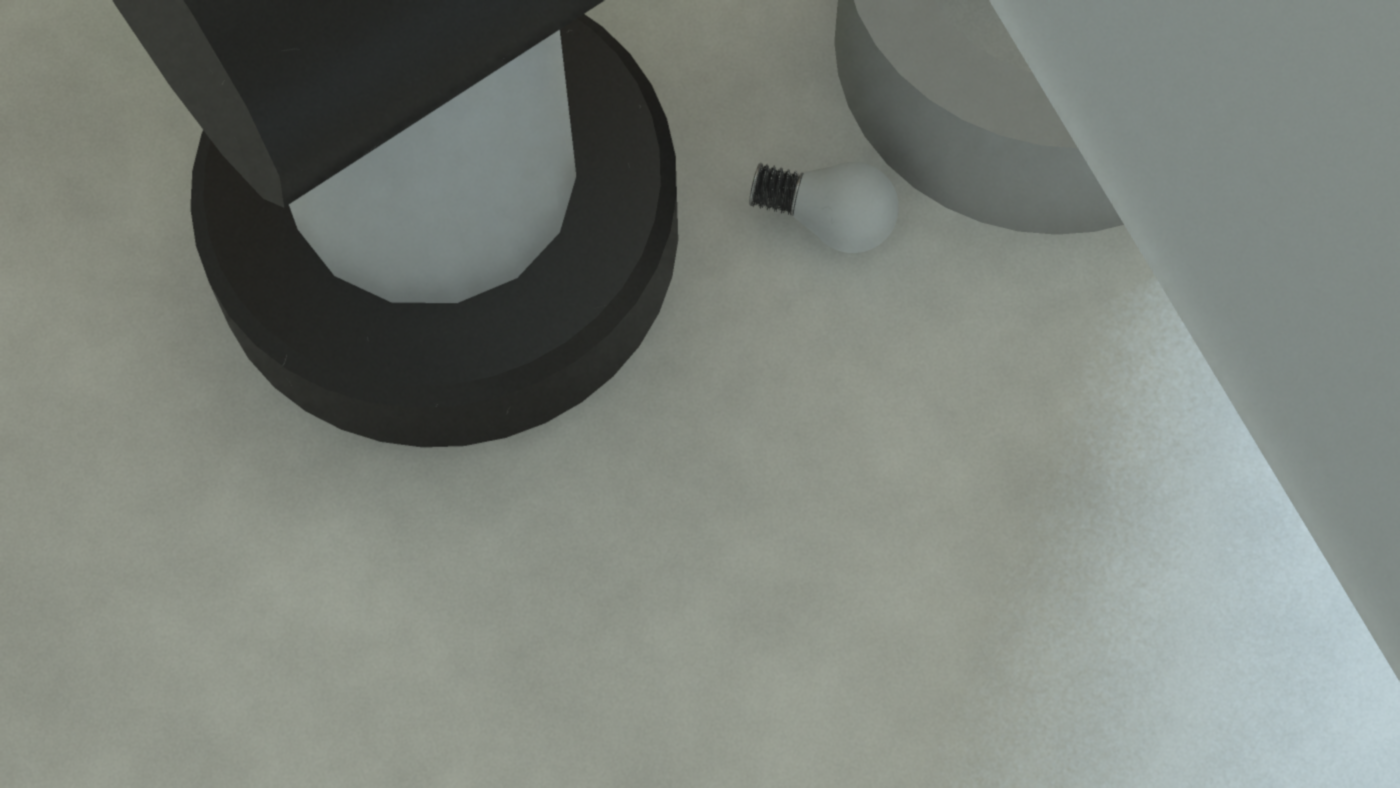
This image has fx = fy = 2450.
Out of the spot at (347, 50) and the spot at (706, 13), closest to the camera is the spot at (347, 50).
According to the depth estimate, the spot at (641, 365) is 626mm from the camera.
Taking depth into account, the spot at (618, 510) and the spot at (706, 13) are 144mm apart.
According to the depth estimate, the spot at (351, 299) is 595mm from the camera.
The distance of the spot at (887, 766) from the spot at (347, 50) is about 232mm.
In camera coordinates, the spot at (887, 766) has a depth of 587mm.
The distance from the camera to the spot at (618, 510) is 612mm.
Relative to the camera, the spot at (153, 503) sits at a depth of 613mm.
